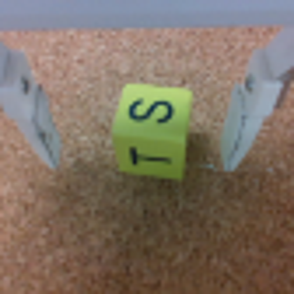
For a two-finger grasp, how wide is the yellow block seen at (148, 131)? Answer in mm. 32
